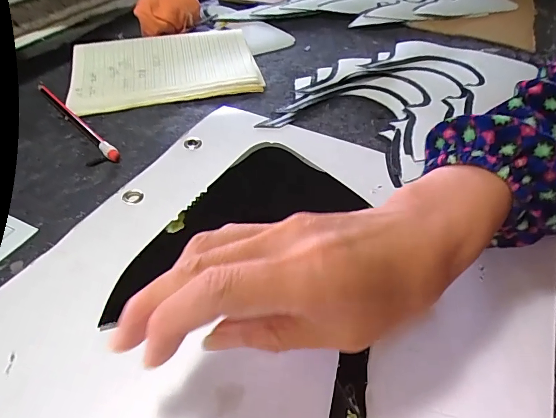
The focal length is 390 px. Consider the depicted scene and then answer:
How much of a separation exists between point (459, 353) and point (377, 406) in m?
0.06

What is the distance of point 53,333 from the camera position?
0.753 feet

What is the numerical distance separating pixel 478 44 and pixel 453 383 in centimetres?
47.4

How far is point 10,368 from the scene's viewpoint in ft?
0.71

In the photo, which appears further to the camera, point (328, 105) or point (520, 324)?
point (328, 105)

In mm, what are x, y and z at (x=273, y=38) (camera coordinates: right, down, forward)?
(-6, -248, 572)

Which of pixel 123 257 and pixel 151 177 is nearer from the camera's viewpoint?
pixel 123 257

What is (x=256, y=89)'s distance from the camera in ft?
1.45

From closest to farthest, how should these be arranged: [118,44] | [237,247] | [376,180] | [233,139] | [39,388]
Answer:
[237,247] → [39,388] → [376,180] → [233,139] → [118,44]

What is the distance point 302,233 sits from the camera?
15.8 cm

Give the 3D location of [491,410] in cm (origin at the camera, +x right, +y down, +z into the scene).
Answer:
(11.0, 10.4, 20.3)

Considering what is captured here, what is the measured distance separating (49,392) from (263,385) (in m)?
0.11

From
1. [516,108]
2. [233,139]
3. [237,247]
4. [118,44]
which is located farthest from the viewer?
[118,44]

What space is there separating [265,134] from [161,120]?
110 mm

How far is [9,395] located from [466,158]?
0.902ft

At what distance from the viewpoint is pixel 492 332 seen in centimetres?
23.5

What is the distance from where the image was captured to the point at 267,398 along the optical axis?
7.84 inches

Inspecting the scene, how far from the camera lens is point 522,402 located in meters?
0.21

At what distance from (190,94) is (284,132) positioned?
0.12 m

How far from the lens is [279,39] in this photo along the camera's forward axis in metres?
0.57

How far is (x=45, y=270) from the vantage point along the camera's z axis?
0.26 metres

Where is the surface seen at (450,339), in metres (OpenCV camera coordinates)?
(0.101, 0.077, 0.230)

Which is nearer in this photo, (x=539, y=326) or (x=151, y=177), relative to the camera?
(x=539, y=326)
